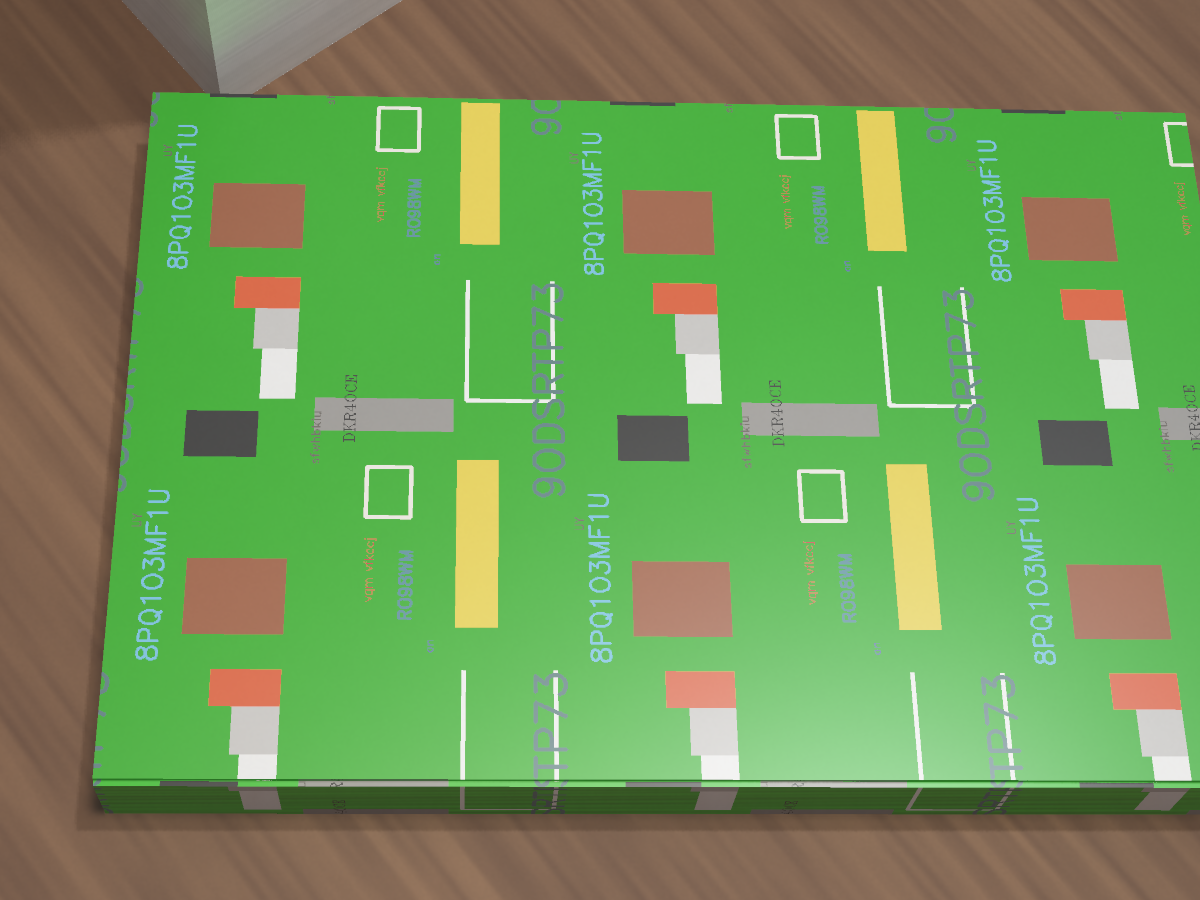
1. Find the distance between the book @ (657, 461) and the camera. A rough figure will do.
16 inches
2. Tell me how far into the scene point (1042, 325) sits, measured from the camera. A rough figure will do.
17 inches
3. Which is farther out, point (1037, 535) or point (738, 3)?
point (738, 3)
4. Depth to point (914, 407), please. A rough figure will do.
17 inches
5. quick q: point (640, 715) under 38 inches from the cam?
yes
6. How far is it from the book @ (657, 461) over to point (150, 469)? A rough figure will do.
4 inches
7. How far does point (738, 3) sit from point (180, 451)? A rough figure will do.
6 inches
